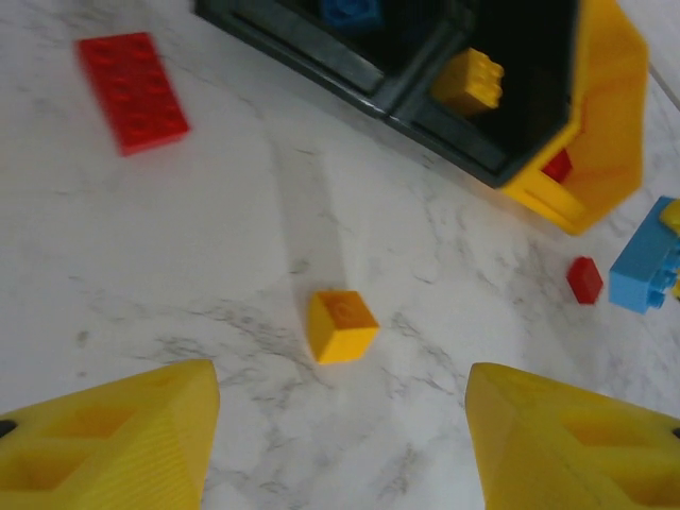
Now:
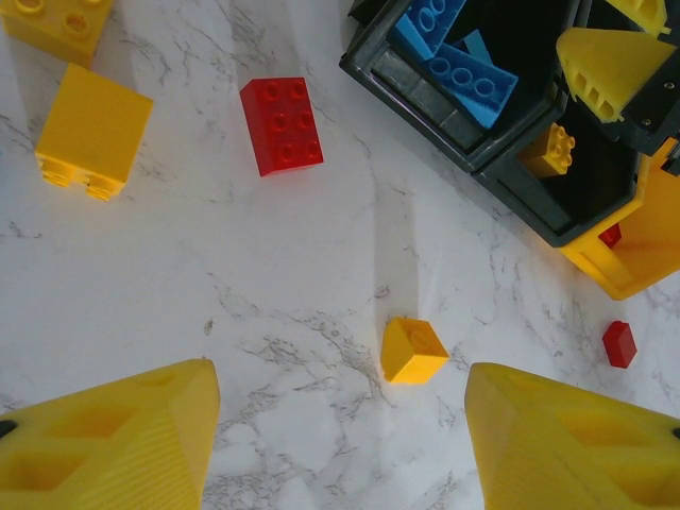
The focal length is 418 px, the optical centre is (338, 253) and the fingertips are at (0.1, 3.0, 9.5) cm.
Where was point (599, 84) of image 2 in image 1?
out of view
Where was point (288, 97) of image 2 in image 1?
[127, 57]
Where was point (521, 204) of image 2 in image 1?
[447, 146]
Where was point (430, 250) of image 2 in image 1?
[352, 212]
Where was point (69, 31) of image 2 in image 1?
out of view
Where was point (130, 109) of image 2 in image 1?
out of view
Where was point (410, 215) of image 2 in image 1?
[322, 176]
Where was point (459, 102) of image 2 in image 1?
[347, 38]
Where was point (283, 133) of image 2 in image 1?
[128, 101]
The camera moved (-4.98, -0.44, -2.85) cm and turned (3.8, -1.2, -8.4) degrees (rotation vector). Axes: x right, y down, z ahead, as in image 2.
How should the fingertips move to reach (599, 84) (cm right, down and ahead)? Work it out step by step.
In image 1: out of view, so can't triangulate
Depth ≈ 23.1 cm
Right of the camera ≈ 14.7 cm
Down from the camera ≈ -9.5 cm
Offset = (right, down, depth) − fingertips = (14.7, -9.5, 23.1) − (0.1, 3.0, 9.5) = (14.6, -12.5, 13.6) cm
Between the fingers? no
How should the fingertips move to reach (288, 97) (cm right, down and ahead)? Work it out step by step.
In image 1: (127, 57)
Lens distortion: small
Without the rotation = (127, 57) rotated by (-3.8, 1.2, 8.4) degrees = (172, 65)
Shift in x = 172 − 288 = -116 px
Pixels from centre = 172 − 338 = -166 px
Depth = (focal length × move right − pixels from centre × move ahead) ÷ shift = (418 × (-4.98) − (-166) × (-2.85)) ÷ (-116) = (-2081.64 − 473.1) ÷ (-116) = -2554.74 ÷ (-116) = 22.0 cm
Right of the camera = (x − centre x) × depth ÷ focal length = (288 − 338) × 22.0 ÷ 418 = -2.6 cm
Down from the camera = (y − centre y) × depth ÷ focal length = (97 − 253) × 22.0 ÷ 418 = -8.2 cm
Offset = (right, down, depth) − fingertips = (-2.6, -8.2, 22.0) − (0.1, 3.0, 9.5) = (-2.7, -11.2, 12.5) cm
Between the fingers? no
